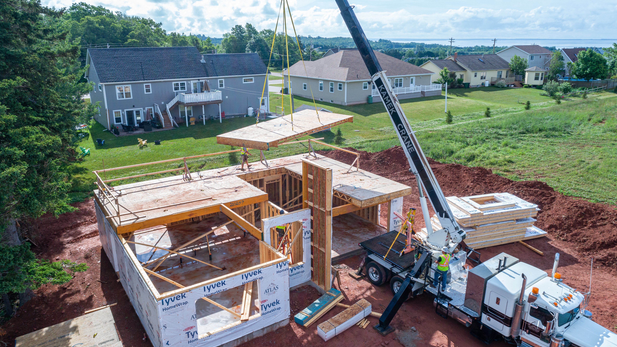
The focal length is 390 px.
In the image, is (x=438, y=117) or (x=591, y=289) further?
(x=438, y=117)

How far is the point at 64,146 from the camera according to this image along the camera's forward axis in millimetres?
15434

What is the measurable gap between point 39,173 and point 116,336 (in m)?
6.06

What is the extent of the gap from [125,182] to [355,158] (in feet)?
46.7

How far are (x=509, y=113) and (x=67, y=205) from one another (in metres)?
41.0

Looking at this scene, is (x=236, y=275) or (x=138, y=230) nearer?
(x=236, y=275)

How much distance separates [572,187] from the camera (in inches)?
822

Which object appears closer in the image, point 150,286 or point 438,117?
point 150,286

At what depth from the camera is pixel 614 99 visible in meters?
42.0

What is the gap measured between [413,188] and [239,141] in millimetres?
11915

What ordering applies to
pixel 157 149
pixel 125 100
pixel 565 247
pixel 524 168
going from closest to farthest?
pixel 565 247 → pixel 524 168 → pixel 157 149 → pixel 125 100

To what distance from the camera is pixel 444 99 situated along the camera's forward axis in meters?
51.4

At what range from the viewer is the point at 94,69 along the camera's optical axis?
37.6 metres

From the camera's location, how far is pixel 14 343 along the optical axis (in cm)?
1091

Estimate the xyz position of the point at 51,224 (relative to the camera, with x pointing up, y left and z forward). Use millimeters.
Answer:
(-2552, 12753, 19127)

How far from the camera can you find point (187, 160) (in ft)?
91.4

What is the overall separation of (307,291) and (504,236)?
9091mm

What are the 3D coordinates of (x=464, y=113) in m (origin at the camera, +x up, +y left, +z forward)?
(6.64, -17.26, 42.80)

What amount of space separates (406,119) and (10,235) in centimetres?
1328

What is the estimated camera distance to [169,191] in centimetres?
1495

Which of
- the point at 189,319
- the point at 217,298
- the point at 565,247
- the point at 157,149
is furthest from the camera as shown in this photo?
the point at 157,149

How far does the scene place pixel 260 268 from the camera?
1092cm

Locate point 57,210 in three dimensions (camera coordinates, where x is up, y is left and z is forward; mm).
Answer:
(-1291, 8695, 13334)
